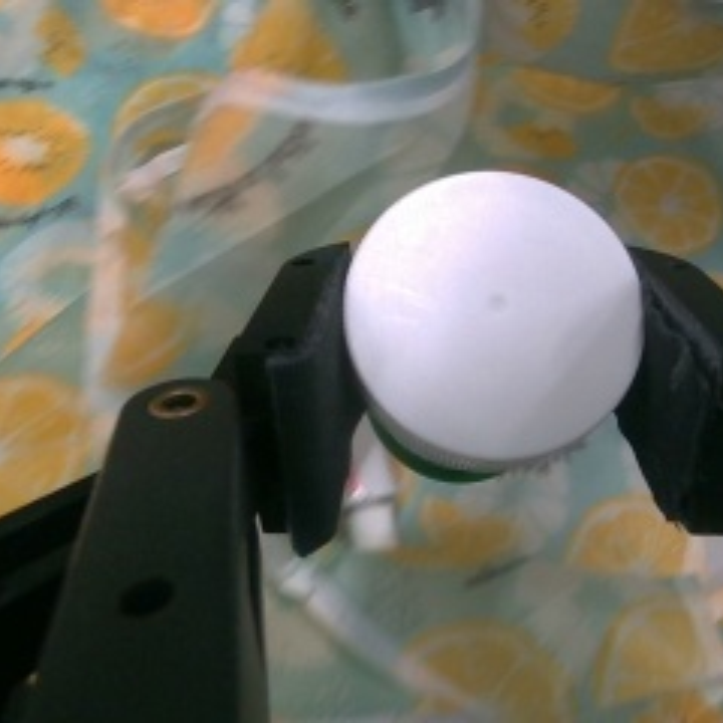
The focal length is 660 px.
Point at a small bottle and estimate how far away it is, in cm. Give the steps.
Pixel: (492, 317)
Endpoints: (357, 367), (634, 264)
Size in the image = √((634 − 357)² + (367 − 264)²) = 296 px
True size ≈ 3.8 cm
Depth = focal length × true size / size in the image = 660 × 3.8 / 296 = 8.5 cm
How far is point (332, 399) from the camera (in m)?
0.077
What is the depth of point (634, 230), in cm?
26.9
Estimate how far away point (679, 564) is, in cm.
22.3
